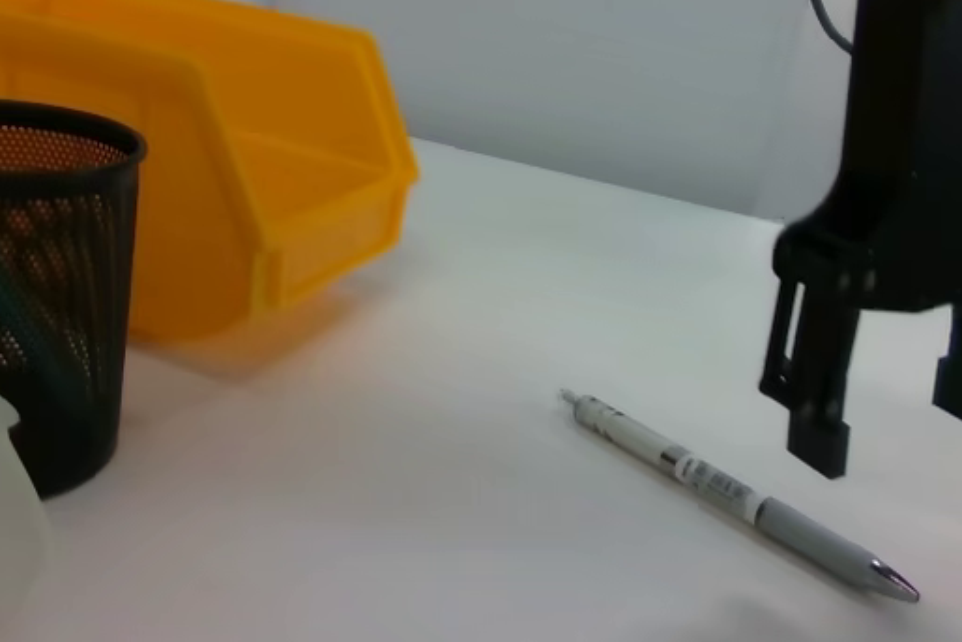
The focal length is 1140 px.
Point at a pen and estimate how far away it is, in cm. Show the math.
Position in the image: (736, 493)
Edges: (562, 394), (914, 602)
Span in pixels = √((914 - 562)² + (602 - 394)²) = 409 px
Physical span ≈ 14.7 cm
Distance = focal length × physical span / span in pixels = 1140 × 14.7 / 409 = 41.0 cm
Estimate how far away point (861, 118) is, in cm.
32.0
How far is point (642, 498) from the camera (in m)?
0.401
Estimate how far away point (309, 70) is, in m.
0.535
